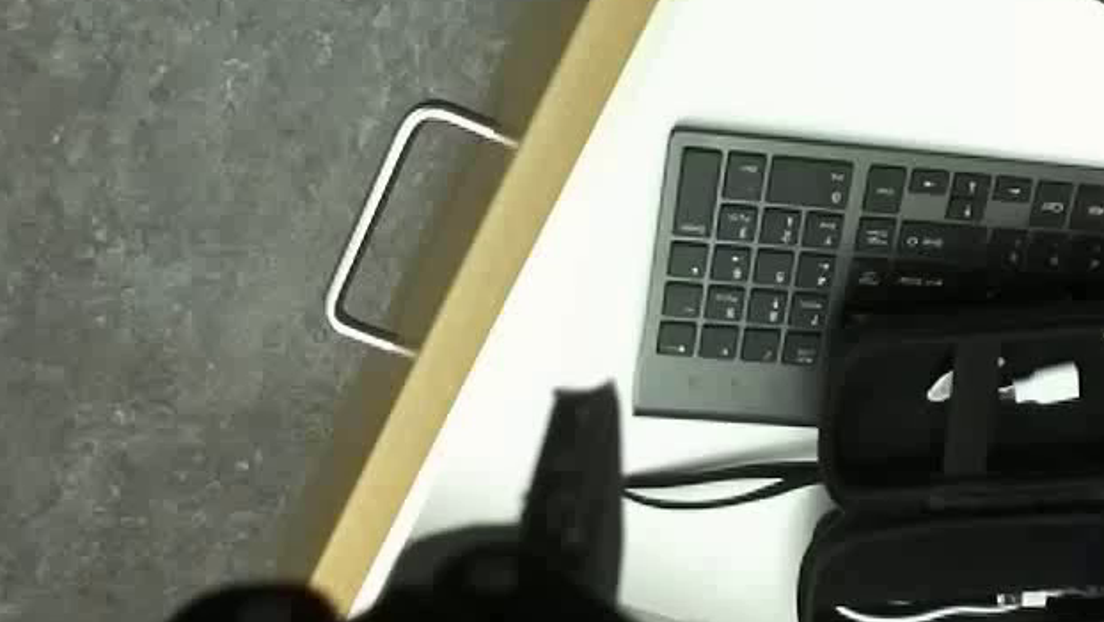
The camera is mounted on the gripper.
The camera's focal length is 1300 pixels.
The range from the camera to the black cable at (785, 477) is 62cm.
